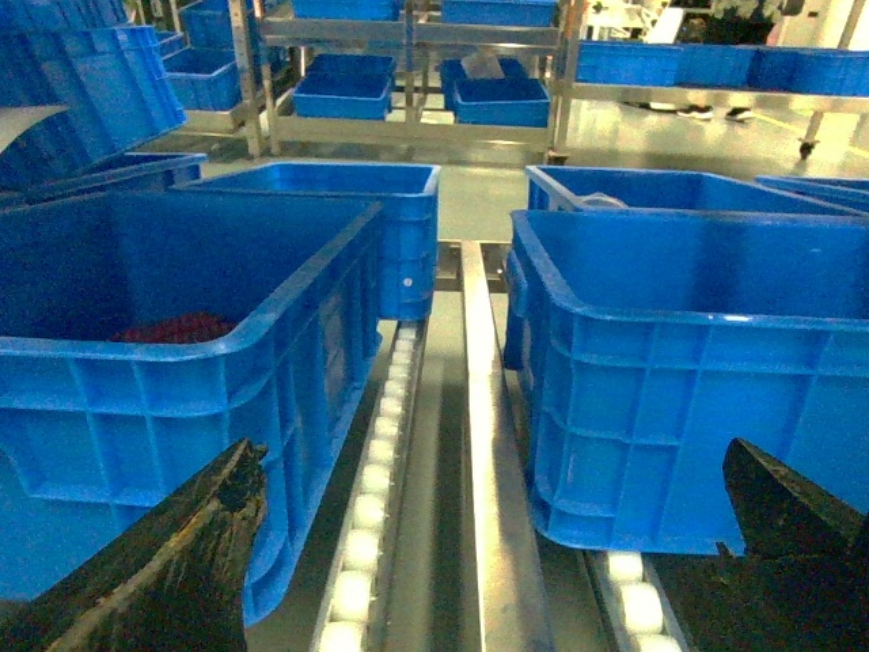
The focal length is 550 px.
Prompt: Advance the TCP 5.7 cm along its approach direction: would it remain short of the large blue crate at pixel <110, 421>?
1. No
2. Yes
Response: 2

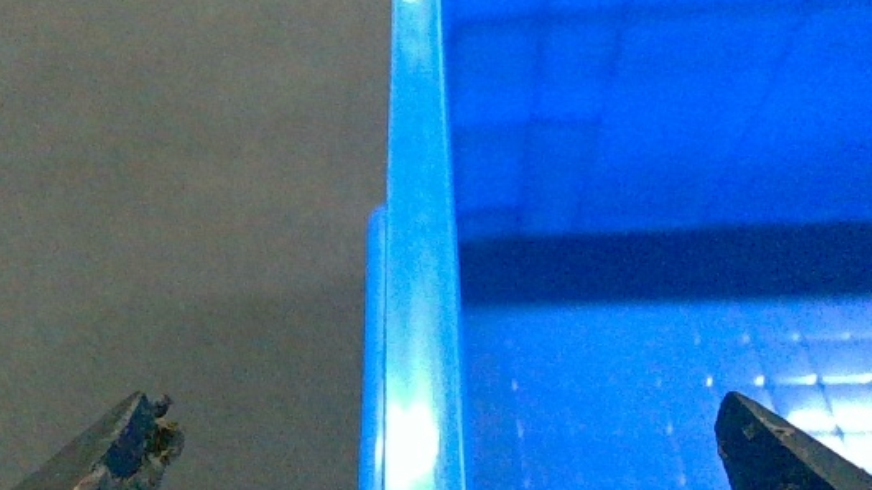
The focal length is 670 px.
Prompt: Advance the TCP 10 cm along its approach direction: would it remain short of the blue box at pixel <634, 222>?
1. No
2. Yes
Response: 2

